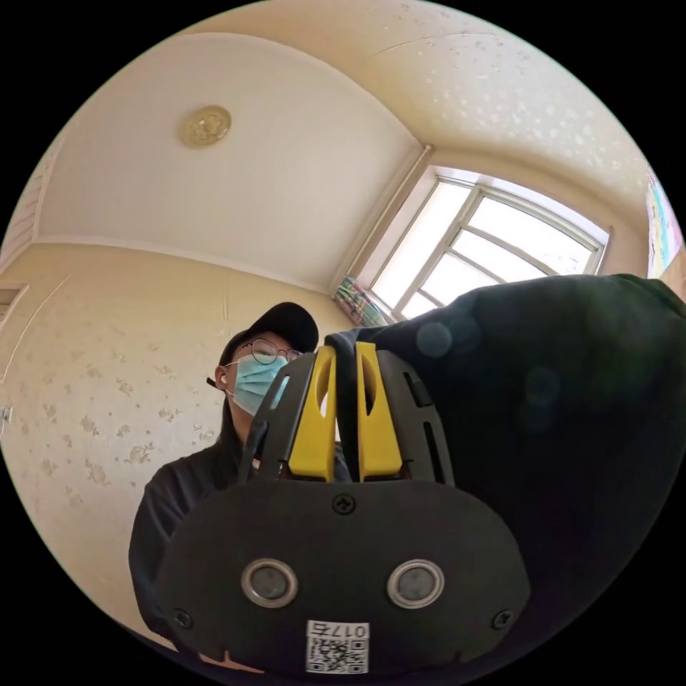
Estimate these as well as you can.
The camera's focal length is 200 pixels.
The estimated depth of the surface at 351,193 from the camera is six feet.
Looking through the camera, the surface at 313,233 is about seven feet away.
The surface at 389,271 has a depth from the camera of eight feet.
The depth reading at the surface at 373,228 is seven feet.
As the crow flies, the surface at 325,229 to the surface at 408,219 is three feet.
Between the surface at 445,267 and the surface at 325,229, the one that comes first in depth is the surface at 445,267.
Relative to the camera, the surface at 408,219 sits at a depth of seven feet.
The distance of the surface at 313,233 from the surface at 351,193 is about two feet.
